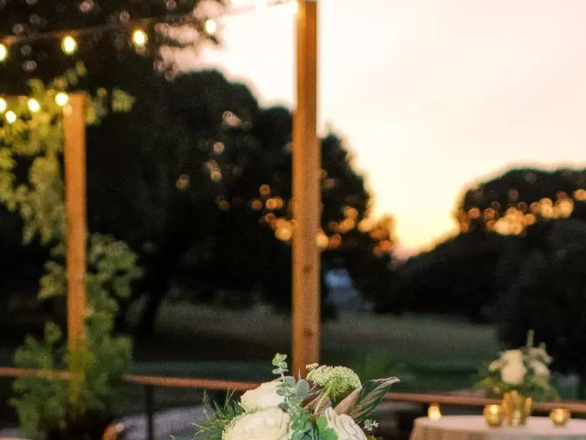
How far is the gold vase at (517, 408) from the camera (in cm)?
564.5
